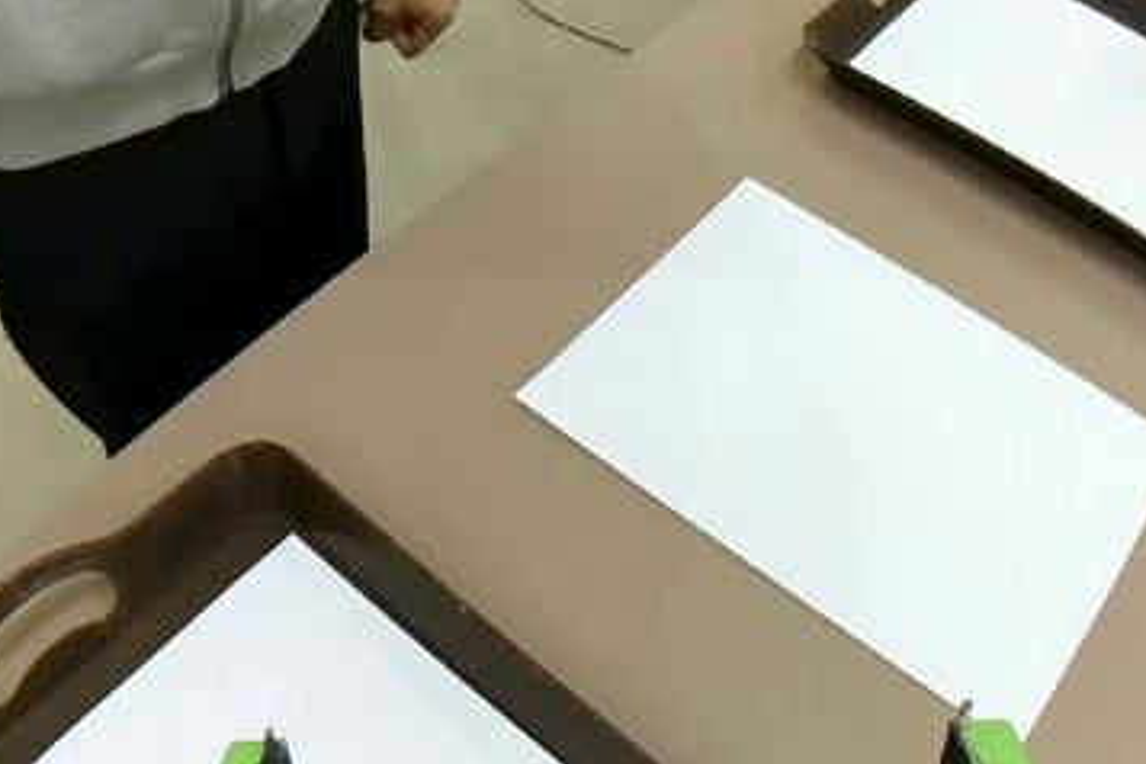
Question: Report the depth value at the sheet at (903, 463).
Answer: 22.4 inches

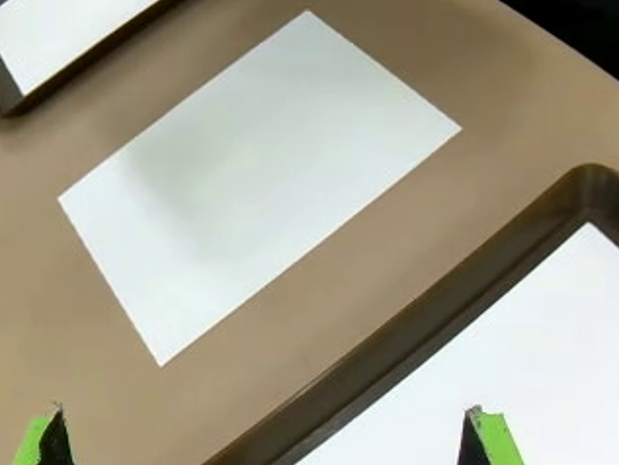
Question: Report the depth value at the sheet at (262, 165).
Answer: 22.9 inches

